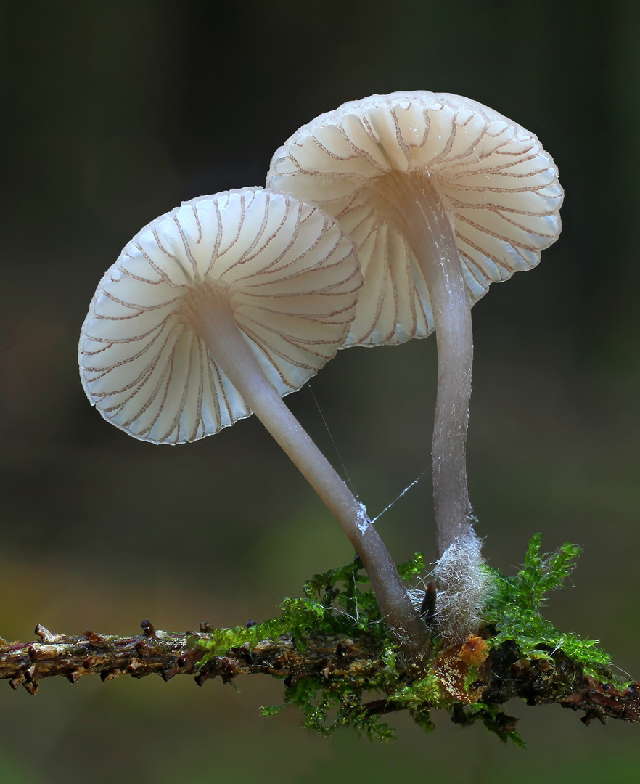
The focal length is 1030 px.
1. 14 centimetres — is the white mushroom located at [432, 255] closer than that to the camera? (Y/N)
Y.
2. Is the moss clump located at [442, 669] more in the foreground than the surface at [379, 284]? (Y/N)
Y.
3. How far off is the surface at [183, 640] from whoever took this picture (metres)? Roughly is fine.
Approx. 0.07 metres.
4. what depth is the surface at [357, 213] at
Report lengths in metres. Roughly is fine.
Approx. 0.09 metres.
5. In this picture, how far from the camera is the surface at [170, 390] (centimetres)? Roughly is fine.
Approx. 9 centimetres.
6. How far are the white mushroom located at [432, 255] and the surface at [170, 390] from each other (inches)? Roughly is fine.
Approx. 1 inch.
